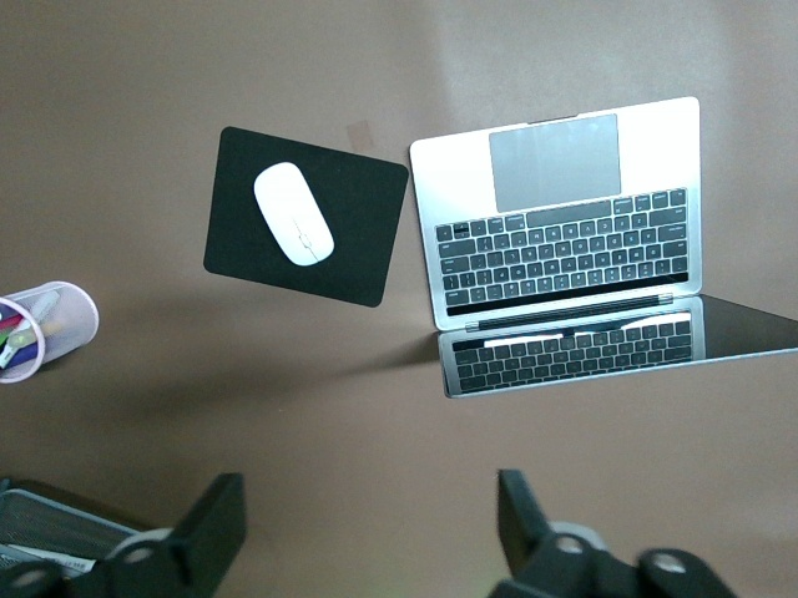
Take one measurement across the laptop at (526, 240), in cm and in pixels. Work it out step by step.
Actual span ≈ 30.1 cm
Edges: (425, 257), (699, 213)
Span in pixels = √((699 - 425)² + (257 - 213)²) = 278 px
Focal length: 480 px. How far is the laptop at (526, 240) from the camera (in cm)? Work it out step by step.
Depth = focal length · actual span / span in pixels = 480 · 30.1 / 278 = 52.0 cm
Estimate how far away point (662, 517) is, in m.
0.610
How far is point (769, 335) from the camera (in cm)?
38.2
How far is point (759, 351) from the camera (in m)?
0.347
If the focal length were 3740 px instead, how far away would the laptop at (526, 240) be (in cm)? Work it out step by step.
Depth = focal length · actual span / span in pixels = 3740 · 30.1 / 278 = 404.9 cm
